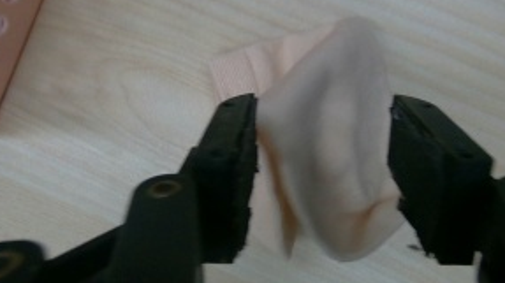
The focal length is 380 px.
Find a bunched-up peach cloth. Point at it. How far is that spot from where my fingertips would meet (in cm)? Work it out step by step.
Where the fingertips would meet: at (319, 124), depth: about 11.2 cm
Bunched-up peach cloth: at (331, 155), depth: about 16.8 cm
Forward = object depth - fingertip depth = 16.8 - 11.2 = 5.6 cm
Right of the fingertips: about 1.0 cm
Down from the fingertips: about 1.7 cm
Distance = sqrt(forward^2 + right^2 + down^2) = sqrt(5.6^2 + 1.0^2 + 1.7^2) = 5.9 cm
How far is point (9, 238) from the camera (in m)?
0.19
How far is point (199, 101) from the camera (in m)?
0.18
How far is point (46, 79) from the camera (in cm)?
18.3
